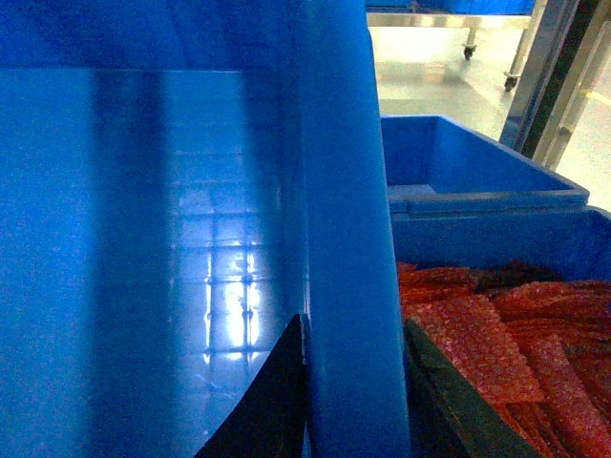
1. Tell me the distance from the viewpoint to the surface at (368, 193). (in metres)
Somewhere near 0.078 metres.
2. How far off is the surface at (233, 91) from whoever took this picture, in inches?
It's 10.0 inches away.
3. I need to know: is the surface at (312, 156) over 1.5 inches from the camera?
yes
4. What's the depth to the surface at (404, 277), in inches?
Depth: 16.4 inches.
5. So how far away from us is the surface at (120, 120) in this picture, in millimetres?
Maybe 246 millimetres.
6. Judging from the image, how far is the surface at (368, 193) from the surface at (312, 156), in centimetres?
roughly 1.4 centimetres
